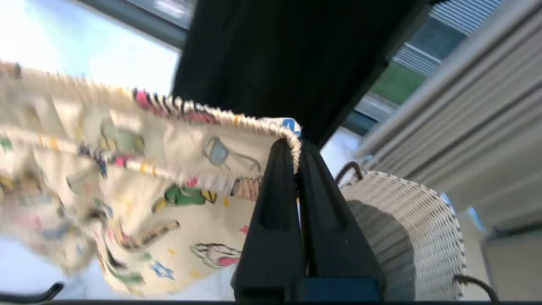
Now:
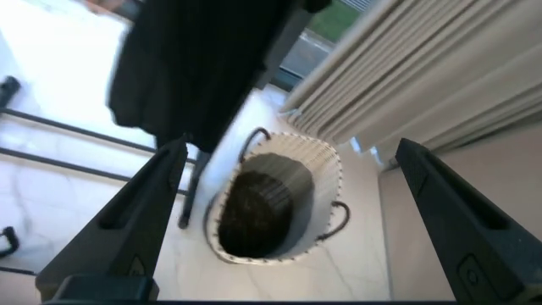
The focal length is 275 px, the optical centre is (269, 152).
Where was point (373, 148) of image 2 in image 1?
[470, 209]
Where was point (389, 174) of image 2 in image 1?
[497, 244]
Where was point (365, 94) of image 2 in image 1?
[467, 137]
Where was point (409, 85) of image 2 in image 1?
[535, 123]
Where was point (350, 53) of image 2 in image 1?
[449, 85]
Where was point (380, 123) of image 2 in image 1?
[485, 176]
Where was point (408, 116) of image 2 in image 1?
[528, 168]
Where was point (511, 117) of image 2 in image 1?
out of view
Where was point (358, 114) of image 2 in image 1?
[456, 163]
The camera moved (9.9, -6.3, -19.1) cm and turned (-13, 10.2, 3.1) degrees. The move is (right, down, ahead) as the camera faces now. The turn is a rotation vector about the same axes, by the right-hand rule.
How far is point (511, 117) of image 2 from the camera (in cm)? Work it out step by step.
Match in image 1: out of view, so can't triangulate
Depth by eye ≈ 129.8 cm
